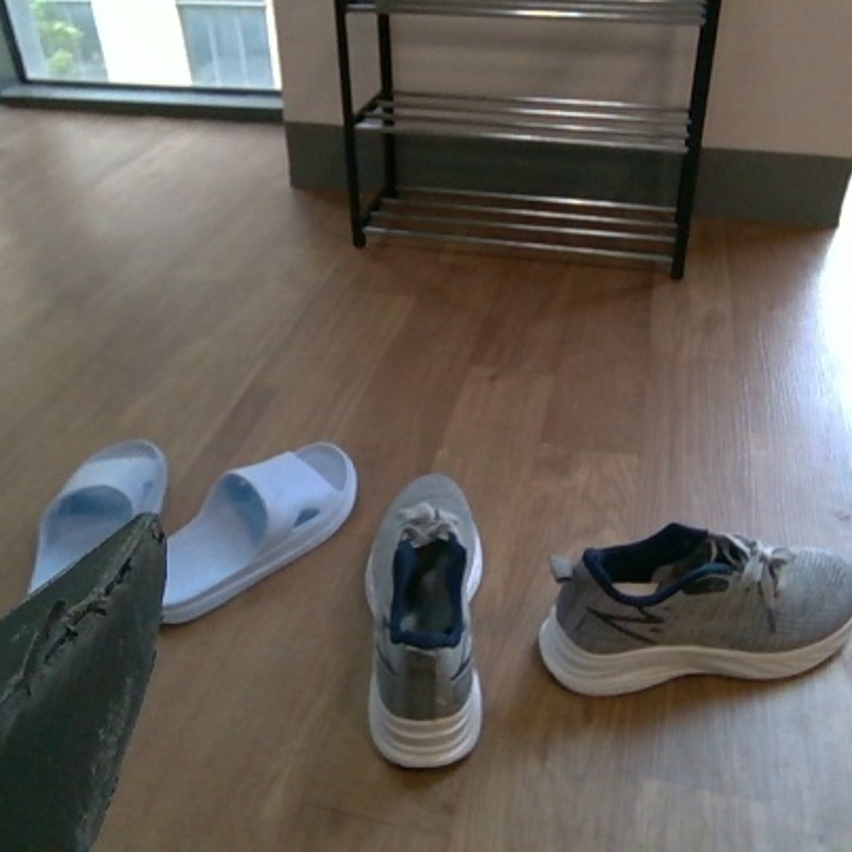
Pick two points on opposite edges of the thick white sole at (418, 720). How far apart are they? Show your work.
Actual size: about 7.9 cm
Endpoints: (371, 720), (480, 720)
Size in pixels = 480 - 371 = 109 px
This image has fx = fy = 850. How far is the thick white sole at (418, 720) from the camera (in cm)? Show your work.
Depth = focal length * actual size / size in pixels = 850 * 7.9 / 109 = 61.6 cm
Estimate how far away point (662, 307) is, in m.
1.13
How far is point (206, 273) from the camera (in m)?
1.22
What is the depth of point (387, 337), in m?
1.07
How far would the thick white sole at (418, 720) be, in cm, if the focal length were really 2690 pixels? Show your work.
Depth = focal length * actual size / size in pixels = 2690 * 7.9 / 109 = 195.0 cm
